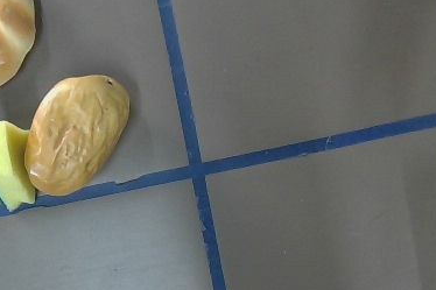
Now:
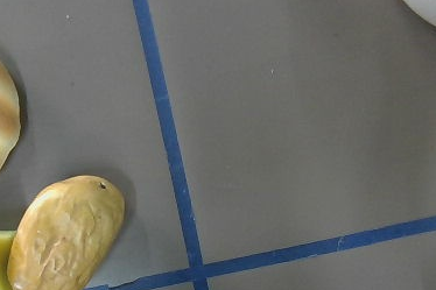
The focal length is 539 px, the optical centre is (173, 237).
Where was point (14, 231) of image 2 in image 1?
[30, 124]
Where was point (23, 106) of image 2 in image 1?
[38, 12]
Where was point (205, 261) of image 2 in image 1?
[204, 159]
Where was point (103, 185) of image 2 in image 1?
[110, 82]
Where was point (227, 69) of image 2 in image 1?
out of view
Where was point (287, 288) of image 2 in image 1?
[279, 185]
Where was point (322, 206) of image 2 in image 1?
[312, 108]
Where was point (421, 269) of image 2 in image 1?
[403, 168]
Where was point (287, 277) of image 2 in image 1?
[279, 175]
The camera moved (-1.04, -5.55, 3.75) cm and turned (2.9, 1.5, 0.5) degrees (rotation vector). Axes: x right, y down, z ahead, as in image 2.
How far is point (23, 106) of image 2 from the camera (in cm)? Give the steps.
Match in image 1: (38, 12)
Lens distortion: small
Corrected for the turn = (38, 12) rotated by (-2.9, -1.5, -0.5) degrees = (24, 43)
Parallax in y = 43 - 106 = -63 px
Pixels from centre = 43 - 237 = -194 px
Depth = (focal length × move down - pixels from centre × move ahead) / parallax = (539 × (-5.55) - (-194) × 3.75) / (-63) = (-2991.45 - (-727.5)) / (-63) = -2263.95 / (-63) = 35.9 cm
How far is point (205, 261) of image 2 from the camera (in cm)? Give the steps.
Match in image 1: (204, 159)
Lens distortion: small
Corrected for the turn = (204, 159) rotated by (-2.9, -1.5, -0.5) degrees = (189, 187)
Parallax in y = 187 - 261 = -74 px
Pixels from centre = 187 - 237 = -50 px
Depth = (focal length × move down - pixels from centre × move ahead) / parallax = (539 × (-5.55) - (-50) × 3.75) / (-74) = (-2991.45 - (-187.5)) / (-74) = -2803.95 / (-74) = 37.9 cm
